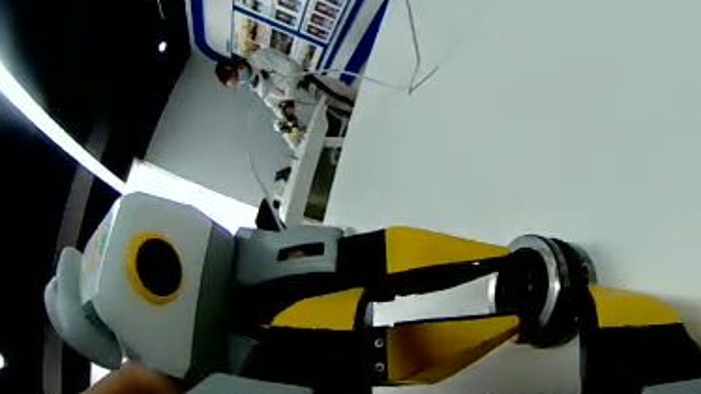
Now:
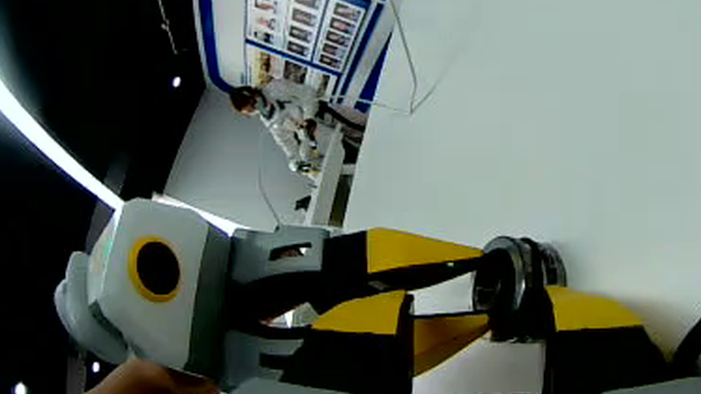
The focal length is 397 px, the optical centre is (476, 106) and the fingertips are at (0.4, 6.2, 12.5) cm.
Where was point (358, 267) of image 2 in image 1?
[377, 268]
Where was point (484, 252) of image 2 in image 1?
[510, 251]
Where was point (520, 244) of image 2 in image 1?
[551, 244]
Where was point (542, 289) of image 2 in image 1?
[583, 288]
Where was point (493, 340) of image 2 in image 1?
[519, 342]
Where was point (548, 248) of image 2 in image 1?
[577, 248]
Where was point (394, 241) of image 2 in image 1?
[415, 240]
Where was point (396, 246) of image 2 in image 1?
[417, 245]
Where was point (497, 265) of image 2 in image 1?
[525, 265]
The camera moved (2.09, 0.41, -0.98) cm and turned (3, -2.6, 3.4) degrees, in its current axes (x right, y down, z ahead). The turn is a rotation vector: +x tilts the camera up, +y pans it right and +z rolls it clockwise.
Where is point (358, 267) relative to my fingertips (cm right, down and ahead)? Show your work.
Same point in image 1: (377, 268)
Lens distortion: too large to triangulate
Estimated depth ~ 14.8 cm
Right of the camera ~ -4.8 cm
Down from the camera ~ 6.6 cm
Offset = (right, down, depth) - fingertips = (-4.8, 6.6, 14.8) - (0.4, 6.2, 12.5) = (-5.2, 0.4, 2.3) cm
Between the fingers? no
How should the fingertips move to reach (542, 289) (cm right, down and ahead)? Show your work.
Same point in image 1: (583, 288)
Lens distortion: too large to triangulate
Estimated depth ~ 10.8 cm
Right of the camera ~ 2.0 cm
Down from the camera ~ 5.5 cm
Offset = (right, down, depth) - fingertips = (2.0, 5.5, 10.8) - (0.4, 6.2, 12.5) = (1.6, -0.7, -1.7) cm
Between the fingers? yes
